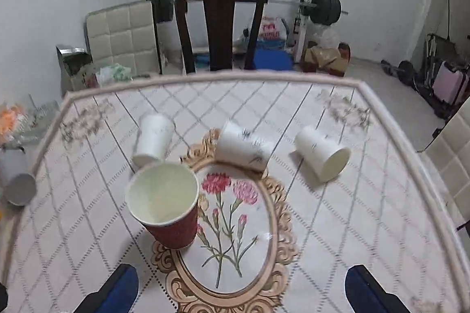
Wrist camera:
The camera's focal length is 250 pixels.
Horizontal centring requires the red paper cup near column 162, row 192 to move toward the right.
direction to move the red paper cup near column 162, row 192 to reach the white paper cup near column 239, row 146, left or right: right
